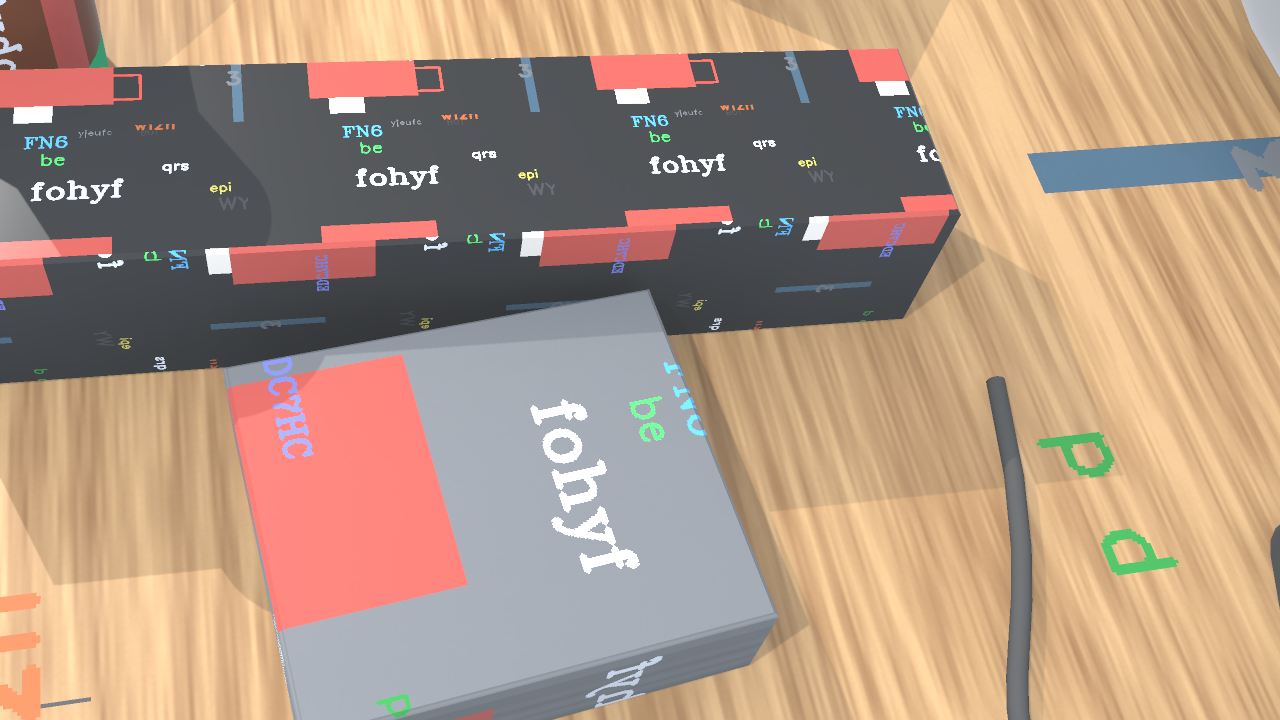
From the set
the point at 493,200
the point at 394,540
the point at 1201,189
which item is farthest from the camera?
the point at 1201,189

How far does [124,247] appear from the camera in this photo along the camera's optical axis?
0.788 feet

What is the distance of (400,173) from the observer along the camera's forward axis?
0.258m

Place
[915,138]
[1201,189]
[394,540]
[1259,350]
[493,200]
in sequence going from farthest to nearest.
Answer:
[1201,189] → [1259,350] → [915,138] → [493,200] → [394,540]

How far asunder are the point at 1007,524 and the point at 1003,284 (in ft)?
0.200

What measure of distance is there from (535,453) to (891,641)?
7.8 centimetres

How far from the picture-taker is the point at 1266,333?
1.054 ft

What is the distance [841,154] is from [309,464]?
119 millimetres

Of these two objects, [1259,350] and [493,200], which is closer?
[493,200]

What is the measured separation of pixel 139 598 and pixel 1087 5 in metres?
0.278

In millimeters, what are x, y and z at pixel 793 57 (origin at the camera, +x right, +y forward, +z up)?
(32, 291, 63)

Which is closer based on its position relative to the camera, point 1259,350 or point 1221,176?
point 1259,350

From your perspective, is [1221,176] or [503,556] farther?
[1221,176]

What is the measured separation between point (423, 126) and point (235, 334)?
0.173 feet

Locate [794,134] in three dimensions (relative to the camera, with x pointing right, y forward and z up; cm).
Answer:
(3.1, 27.9, 4.5)

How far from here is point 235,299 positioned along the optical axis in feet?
0.837

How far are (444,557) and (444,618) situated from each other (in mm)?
11

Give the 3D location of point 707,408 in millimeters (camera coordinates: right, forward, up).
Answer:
(14, 287, -10)

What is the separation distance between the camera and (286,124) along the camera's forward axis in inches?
10.24

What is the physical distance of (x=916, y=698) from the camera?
0.852 ft

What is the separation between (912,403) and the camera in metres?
0.295

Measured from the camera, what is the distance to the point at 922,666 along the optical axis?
0.864 feet

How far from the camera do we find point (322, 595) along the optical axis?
22.7cm
